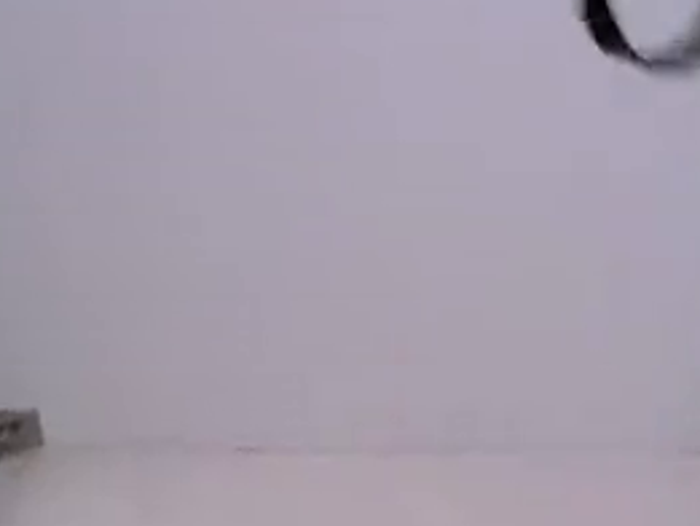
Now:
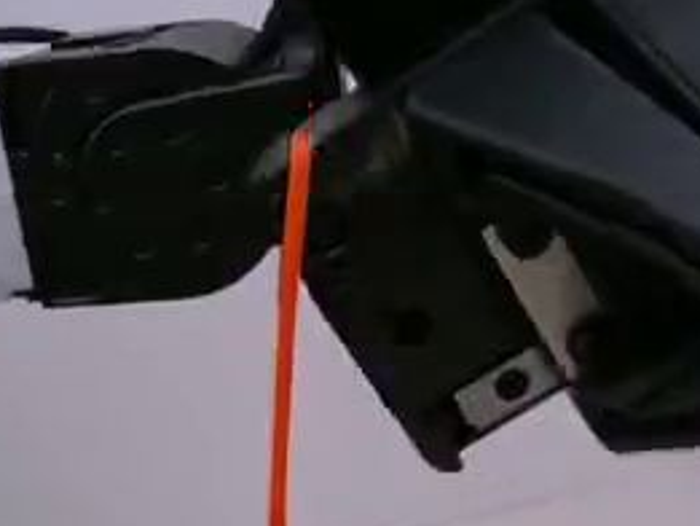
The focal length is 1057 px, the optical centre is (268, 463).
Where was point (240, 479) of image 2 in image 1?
[251, 354]
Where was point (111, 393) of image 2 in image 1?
[147, 239]
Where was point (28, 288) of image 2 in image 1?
moved
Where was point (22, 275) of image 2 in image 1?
moved
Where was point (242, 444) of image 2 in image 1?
[262, 321]
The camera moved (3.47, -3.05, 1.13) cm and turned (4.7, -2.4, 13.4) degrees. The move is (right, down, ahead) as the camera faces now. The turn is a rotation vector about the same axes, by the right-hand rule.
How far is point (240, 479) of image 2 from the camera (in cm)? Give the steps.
Same point in image 1: (251, 354)
Lens distortion: small
Without the rotation = (251, 354) rotated by (-4.7, 2.4, -13.4) degrees = (280, 442)
Disparity in x = 280 - 240 = 40 px
Pixels from centre = 280 - 268 = 12 px
Depth = (focal length * move right - pixels from centre * move ahead) / disparity = (1057 * 3.47 - 12 * 1.13) / 40 = (3667.79 - 13.56) / 40 = 3654.23 / 40 = 91.4 cm
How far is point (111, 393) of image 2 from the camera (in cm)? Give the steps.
Same point in image 1: (147, 239)
Lens distortion: small
Without the rotation = (147, 239) rotated by (-4.7, 2.4, -13.4) degrees = (155, 357)
Disparity in x = 155 - 111 = 44 px
Pixels from centre = 155 - 268 = -113 px
Depth = (focal length * move right - pixels from centre * move ahead) / disparity = (1057 * 3.47 - (-113) * 1.13) / 44 = (3667.79 - (-127.69)) / 44 = 3795.48 / 44 = 86.3 cm
